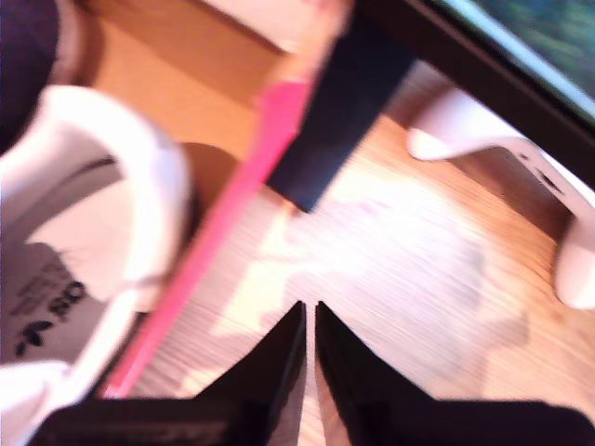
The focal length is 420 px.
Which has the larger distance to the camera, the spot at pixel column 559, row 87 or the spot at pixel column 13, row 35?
the spot at pixel column 13, row 35
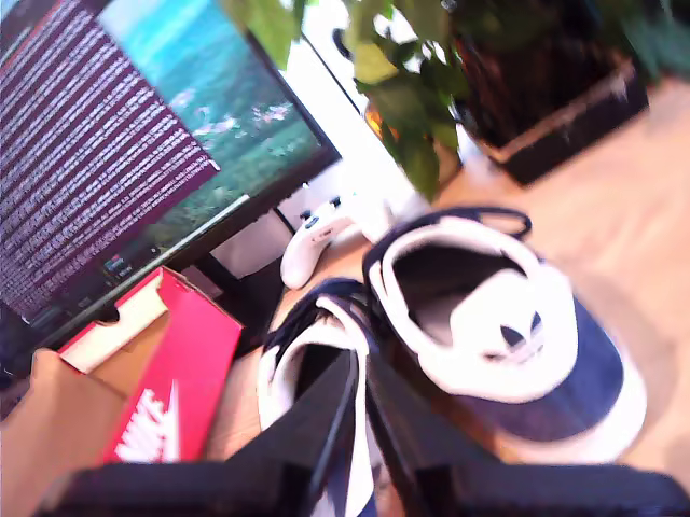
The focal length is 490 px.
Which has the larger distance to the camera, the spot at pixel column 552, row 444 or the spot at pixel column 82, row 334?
the spot at pixel column 82, row 334
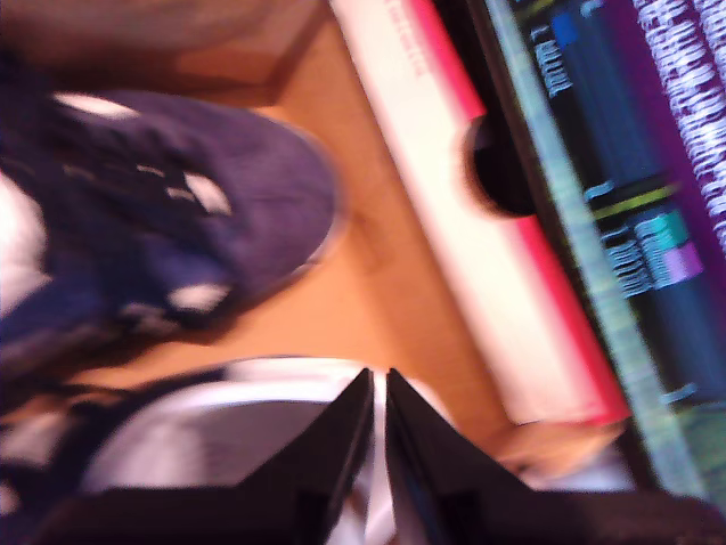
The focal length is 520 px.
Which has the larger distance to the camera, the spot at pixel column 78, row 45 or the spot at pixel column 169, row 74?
the spot at pixel column 169, row 74
